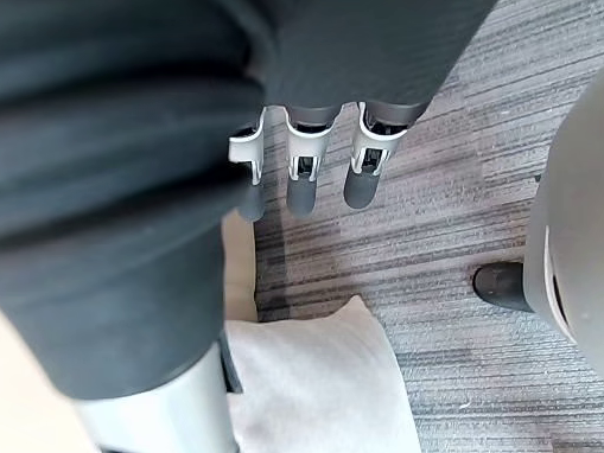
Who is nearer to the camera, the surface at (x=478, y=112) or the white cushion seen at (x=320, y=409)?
The white cushion seen at (x=320, y=409)
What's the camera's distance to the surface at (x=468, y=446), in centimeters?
50.3 cm
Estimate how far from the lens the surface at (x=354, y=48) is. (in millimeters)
71 mm
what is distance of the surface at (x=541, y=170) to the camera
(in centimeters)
53.3 cm
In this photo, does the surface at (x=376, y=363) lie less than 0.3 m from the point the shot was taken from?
No
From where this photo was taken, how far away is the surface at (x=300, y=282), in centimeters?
63.0 cm
